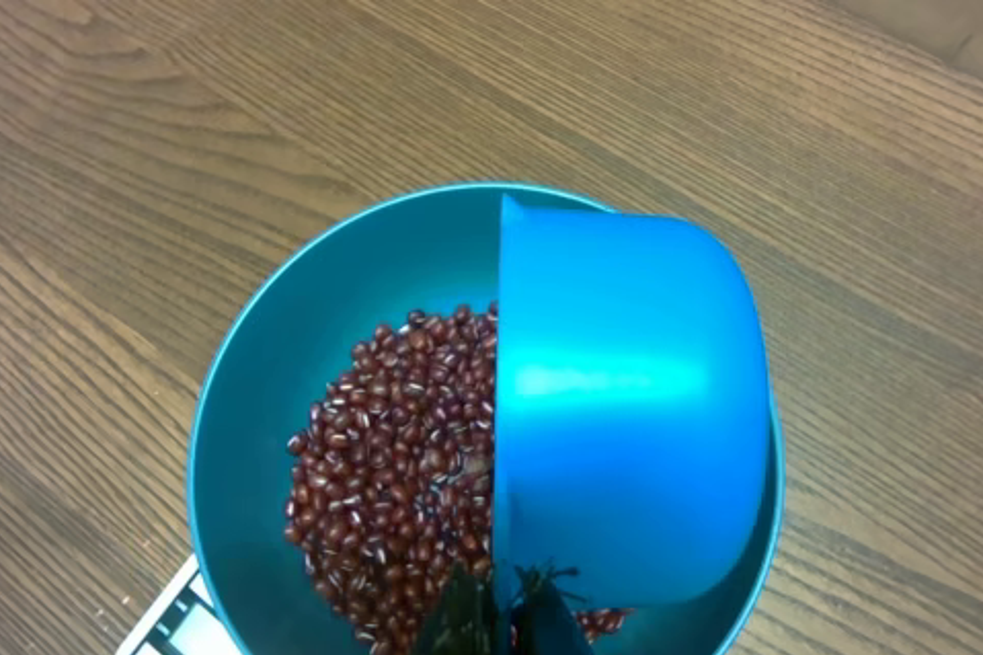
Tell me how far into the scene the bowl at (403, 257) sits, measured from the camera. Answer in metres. 0.229 m.
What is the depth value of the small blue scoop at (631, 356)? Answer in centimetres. 10.7 cm.
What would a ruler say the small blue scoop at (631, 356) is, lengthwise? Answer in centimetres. 7.3 cm.
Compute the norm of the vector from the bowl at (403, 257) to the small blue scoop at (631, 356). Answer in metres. 0.140 m.
